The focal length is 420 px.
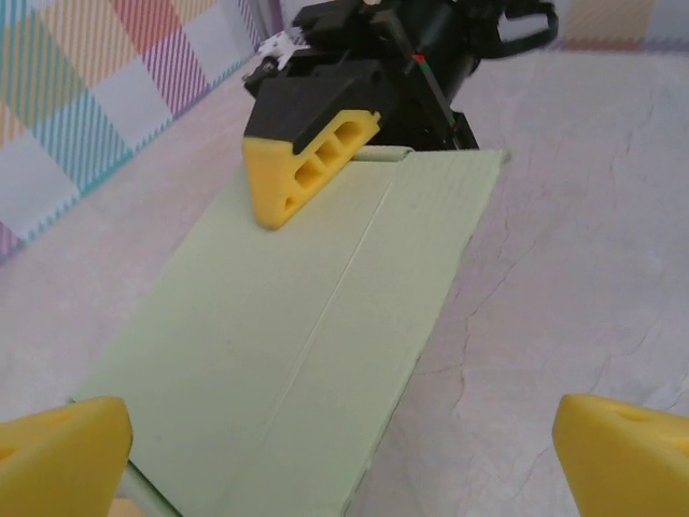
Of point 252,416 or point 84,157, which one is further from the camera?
point 84,157

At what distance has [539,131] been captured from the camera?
1.337 ft

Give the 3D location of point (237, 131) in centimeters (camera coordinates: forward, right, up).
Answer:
(52.6, -12.6, 16.0)

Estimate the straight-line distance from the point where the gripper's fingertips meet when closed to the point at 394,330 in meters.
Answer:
0.038

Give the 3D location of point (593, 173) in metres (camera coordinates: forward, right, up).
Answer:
(0.356, 0.217, 0.073)

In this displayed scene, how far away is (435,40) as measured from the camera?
0.607 ft

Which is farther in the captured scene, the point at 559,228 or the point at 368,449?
the point at 559,228

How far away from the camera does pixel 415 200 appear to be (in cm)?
14.5

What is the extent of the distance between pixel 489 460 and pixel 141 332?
192 millimetres

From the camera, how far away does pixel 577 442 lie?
8.5 centimetres

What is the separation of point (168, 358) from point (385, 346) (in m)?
0.094

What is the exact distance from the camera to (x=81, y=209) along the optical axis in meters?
0.480

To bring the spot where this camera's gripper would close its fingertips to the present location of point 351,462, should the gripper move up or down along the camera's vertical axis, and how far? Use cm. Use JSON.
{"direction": "down", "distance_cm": 1.8}

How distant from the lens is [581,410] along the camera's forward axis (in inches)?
3.31

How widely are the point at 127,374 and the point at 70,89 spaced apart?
0.463 m

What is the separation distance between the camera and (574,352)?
0.852 feet

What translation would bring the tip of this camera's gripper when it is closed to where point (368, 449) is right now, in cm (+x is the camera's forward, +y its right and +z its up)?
(1.8, 0.7, -1.5)

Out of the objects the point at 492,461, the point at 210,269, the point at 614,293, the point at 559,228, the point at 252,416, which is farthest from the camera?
the point at 559,228

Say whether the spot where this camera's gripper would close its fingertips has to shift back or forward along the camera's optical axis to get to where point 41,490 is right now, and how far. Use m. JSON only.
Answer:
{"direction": "back", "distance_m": 0.025}

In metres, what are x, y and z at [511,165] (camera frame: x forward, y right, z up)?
(0.385, 0.159, 0.086)

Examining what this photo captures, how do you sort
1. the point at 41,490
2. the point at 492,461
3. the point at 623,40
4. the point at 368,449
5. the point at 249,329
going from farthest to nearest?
the point at 623,40, the point at 492,461, the point at 249,329, the point at 368,449, the point at 41,490

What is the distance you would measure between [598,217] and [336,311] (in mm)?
279

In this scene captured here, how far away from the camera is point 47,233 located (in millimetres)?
461

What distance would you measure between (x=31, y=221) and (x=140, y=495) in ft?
1.539

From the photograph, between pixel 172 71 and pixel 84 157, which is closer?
pixel 84 157

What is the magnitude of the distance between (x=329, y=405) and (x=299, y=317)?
34 millimetres

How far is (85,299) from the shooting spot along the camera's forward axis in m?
0.379
